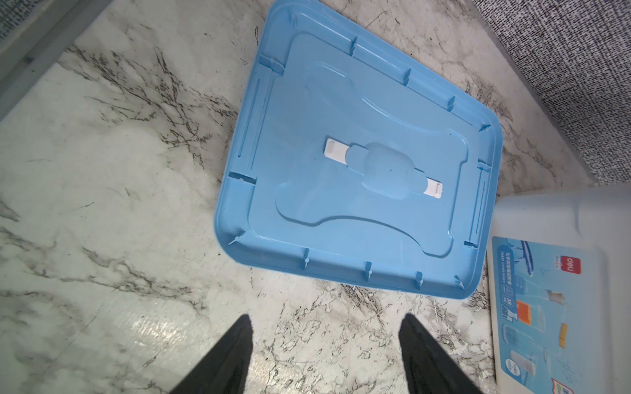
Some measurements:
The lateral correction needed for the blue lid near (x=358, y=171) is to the right.
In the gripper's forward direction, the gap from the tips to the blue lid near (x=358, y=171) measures 17.0 cm.
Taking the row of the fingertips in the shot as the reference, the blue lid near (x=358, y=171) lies above it.
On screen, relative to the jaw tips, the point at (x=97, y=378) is lower.
